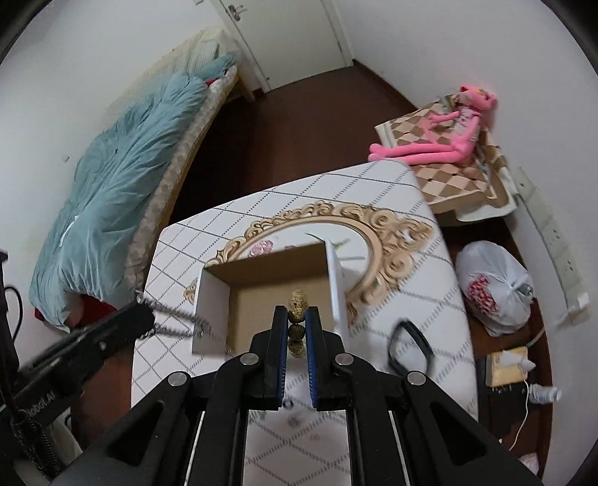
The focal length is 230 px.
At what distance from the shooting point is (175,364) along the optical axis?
31.4 cm

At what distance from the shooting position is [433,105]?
26.30 inches

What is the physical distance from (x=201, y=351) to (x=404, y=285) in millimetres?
265

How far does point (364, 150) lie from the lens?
107.9 cm

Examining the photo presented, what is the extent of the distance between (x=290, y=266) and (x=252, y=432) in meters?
0.230

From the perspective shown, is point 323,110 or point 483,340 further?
point 323,110

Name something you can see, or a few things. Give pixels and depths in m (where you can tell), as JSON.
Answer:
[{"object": "box", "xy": [274, 292], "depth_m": 0.322}, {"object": "black loop-shaped band", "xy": [409, 346]}, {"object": "chain", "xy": [177, 308]}]

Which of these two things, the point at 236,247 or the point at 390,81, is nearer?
the point at 236,247

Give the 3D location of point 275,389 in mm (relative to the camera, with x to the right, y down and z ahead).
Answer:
(-8, 47, 66)

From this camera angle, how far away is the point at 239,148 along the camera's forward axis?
4.932 ft

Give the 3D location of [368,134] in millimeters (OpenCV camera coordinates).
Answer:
(377, -592, 1137)

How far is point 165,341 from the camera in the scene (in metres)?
0.345

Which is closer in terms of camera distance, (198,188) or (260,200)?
(260,200)

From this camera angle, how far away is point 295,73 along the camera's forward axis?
186.7 cm

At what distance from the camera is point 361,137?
1137 mm

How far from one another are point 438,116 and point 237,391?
881 mm

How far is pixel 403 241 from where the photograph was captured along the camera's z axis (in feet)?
0.970

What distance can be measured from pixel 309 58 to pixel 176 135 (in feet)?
5.646
